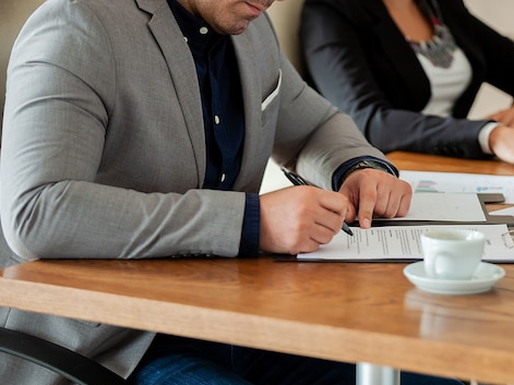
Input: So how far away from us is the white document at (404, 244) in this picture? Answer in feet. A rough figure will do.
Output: 7
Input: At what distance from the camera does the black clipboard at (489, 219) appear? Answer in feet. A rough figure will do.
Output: 7
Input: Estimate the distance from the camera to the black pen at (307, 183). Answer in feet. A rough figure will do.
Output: 7
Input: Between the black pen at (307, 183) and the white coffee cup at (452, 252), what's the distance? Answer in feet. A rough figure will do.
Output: 1
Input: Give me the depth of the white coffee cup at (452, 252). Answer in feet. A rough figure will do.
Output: 6
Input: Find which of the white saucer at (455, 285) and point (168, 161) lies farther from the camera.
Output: point (168, 161)
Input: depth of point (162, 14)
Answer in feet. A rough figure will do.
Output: 7
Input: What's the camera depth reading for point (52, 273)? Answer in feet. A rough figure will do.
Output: 6
